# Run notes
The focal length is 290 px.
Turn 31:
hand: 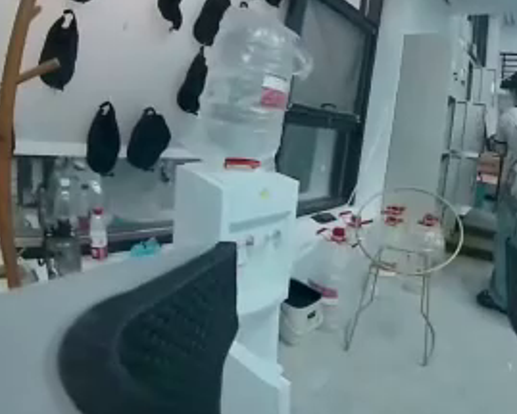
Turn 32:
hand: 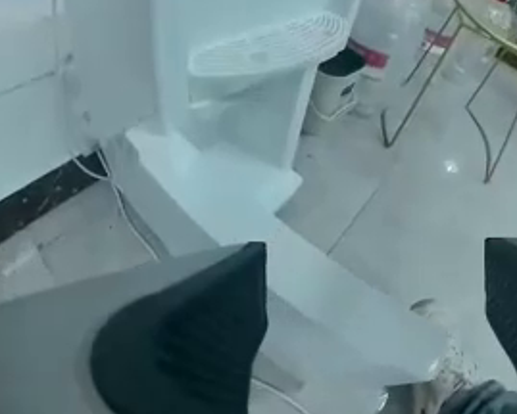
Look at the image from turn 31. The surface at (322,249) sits 1.5m from the camera.
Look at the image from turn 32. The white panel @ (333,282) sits 0.2m from the camera.
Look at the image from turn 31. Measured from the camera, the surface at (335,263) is 1.4m away.
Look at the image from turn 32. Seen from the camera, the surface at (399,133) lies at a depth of 0.8m.
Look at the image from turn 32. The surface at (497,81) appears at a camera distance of 1.2m.
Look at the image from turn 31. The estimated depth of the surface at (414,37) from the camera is 1.7m.
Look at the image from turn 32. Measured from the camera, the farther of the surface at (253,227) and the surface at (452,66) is the surface at (452,66).
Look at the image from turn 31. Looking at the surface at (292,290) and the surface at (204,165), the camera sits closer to the surface at (204,165).
